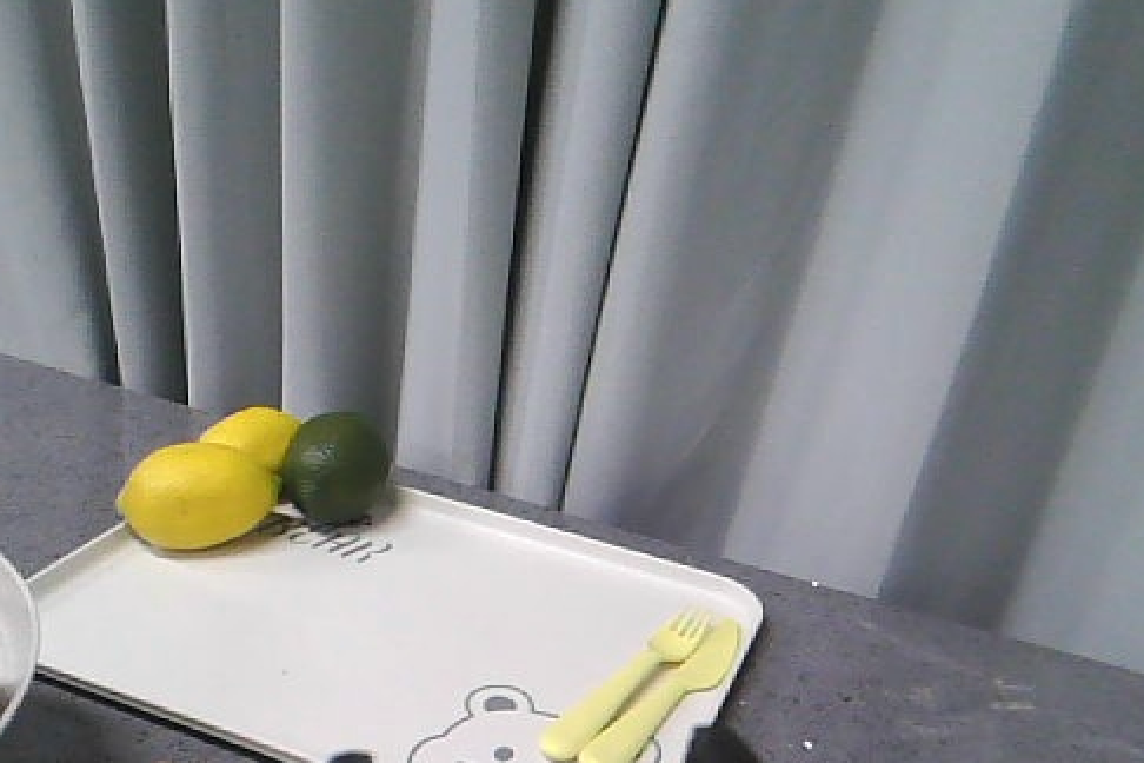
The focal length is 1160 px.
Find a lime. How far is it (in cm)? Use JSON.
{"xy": [335, 467], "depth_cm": 70.7}
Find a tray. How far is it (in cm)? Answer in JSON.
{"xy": [420, 637], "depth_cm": 64.2}
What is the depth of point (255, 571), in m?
0.687
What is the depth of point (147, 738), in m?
0.552
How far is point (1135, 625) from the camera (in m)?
0.705
